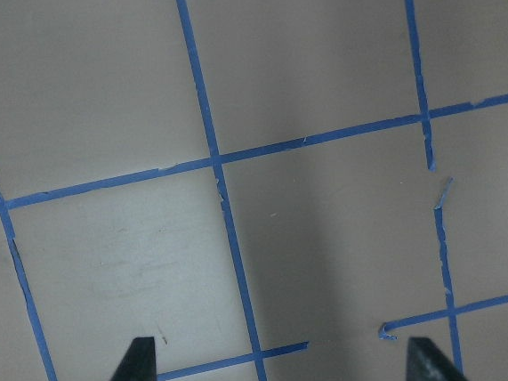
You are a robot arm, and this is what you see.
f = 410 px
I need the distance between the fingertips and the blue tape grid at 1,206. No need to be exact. roughly 16 inches
